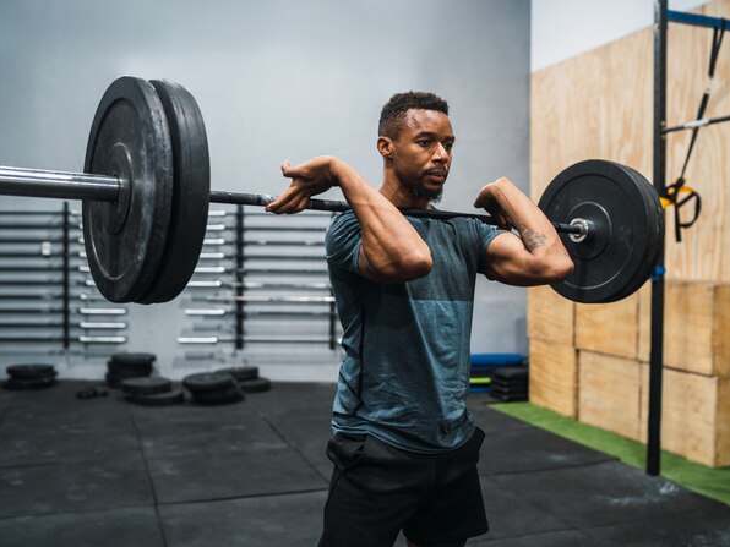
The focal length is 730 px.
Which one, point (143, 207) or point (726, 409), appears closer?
point (143, 207)

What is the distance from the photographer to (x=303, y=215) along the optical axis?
5.65 m

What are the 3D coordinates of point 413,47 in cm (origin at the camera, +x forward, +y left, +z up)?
(575, -38, 178)

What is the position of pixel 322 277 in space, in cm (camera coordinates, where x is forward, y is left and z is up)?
(570, 33, -3)

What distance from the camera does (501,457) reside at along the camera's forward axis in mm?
3624

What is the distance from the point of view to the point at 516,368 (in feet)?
16.6

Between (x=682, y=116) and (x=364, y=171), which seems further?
(x=364, y=171)

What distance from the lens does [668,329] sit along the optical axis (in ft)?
11.9

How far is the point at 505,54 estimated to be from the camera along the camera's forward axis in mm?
5890

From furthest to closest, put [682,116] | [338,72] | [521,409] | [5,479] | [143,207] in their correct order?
[338,72] → [521,409] → [682,116] → [5,479] → [143,207]

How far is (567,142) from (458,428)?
3621 mm

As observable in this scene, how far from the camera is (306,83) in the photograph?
5.69 meters

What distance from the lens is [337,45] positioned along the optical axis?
568 centimetres

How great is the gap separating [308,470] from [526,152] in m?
3.58

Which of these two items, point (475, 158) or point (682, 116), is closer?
point (682, 116)

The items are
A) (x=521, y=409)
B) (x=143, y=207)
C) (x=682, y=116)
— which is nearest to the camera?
(x=143, y=207)

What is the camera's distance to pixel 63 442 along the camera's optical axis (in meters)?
3.81

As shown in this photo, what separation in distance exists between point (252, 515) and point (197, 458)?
865 millimetres

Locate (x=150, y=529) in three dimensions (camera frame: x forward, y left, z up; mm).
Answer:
(2639, 776, -924)

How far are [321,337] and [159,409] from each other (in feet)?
4.77

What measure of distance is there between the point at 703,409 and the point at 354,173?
277 cm

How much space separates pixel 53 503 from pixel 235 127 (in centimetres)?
342

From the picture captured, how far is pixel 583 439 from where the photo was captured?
3.95 metres
